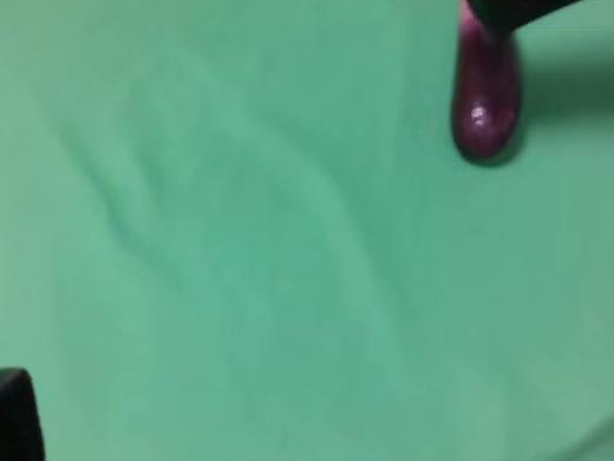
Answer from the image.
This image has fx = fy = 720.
distance from camera to the surface at 464,160: 45.6 centimetres
viewer distance to the surface at 291,86: 47.7 centimetres
depth to the surface at 507,140: 44.2 centimetres
camera range to the surface at 308,114: 46.9 centimetres
range to the surface at 119,218: 43.8 centimetres
camera depth of the surface at 365,352: 40.8 centimetres
the surface at 119,218 ↔ the surface at 507,140 distance: 24.1 centimetres
